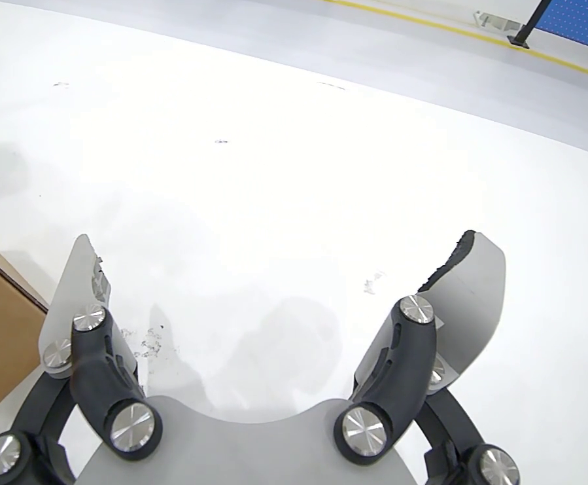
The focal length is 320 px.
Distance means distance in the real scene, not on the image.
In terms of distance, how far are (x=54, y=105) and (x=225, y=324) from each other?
0.815 feet

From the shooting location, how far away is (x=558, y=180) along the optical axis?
0.959 feet

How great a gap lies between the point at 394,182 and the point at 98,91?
0.276 m

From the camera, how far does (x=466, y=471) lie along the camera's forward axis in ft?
0.240

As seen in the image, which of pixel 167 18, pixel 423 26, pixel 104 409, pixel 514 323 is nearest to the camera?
pixel 104 409

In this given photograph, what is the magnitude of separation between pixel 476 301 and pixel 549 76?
104.60 inches

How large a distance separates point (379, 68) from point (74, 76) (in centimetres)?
170.6

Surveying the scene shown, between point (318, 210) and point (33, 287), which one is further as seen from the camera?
point (318, 210)

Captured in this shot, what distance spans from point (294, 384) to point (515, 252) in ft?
0.607

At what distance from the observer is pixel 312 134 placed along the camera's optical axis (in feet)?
0.900

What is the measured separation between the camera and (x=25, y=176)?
0.665 ft

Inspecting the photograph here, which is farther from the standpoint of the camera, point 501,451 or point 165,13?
point 165,13

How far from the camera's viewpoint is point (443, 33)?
2044 millimetres

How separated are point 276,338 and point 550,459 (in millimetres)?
151

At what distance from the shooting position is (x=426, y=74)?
5.564 ft

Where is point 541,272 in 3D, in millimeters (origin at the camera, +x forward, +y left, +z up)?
(231, -170, -22)

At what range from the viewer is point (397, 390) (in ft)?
0.218

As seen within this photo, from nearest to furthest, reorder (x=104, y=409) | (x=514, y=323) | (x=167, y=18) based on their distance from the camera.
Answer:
1. (x=104, y=409)
2. (x=514, y=323)
3. (x=167, y=18)

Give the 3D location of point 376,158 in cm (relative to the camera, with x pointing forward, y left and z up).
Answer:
(27.0, -6.6, 6.9)

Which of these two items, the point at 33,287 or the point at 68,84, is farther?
the point at 68,84

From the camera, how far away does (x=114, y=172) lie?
0.218m

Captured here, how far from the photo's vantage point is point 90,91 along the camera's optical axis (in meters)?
0.263

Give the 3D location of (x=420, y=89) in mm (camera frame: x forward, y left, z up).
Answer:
(1601, -631, 769)
